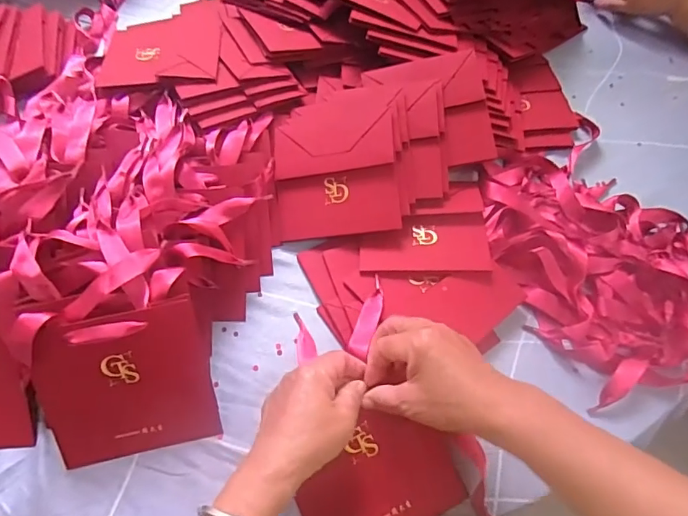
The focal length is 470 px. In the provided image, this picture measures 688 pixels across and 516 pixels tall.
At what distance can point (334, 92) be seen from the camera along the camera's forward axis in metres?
0.60

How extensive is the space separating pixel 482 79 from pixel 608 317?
0.31m

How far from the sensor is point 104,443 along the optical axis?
0.43 metres

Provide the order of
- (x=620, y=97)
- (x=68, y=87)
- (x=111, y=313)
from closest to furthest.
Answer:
1. (x=111, y=313)
2. (x=68, y=87)
3. (x=620, y=97)

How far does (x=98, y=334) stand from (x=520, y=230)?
0.44m

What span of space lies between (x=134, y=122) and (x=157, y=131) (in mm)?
37

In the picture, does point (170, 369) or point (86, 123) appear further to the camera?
point (86, 123)

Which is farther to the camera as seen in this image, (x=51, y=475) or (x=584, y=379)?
(x=584, y=379)

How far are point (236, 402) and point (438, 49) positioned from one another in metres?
0.48

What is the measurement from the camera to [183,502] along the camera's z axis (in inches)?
16.36

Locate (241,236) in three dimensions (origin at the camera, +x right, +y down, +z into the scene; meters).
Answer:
(-0.108, -0.023, 0.498)

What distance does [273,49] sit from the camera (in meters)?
0.62

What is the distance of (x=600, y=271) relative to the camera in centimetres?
50.7

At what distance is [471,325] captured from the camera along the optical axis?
0.48 metres

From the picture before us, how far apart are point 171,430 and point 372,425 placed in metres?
0.19

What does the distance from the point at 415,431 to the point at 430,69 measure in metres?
0.42

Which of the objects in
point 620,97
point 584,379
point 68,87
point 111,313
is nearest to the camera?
point 111,313

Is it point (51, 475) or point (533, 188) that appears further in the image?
point (533, 188)

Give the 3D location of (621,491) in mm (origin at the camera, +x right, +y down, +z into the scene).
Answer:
(169, 142, 286)

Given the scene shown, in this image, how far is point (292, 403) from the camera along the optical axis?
0.35 meters

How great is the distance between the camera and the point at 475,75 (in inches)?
22.47

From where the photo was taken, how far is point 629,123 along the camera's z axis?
26.15 inches

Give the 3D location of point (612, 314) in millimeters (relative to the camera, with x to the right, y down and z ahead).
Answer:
(290, 61, 508)
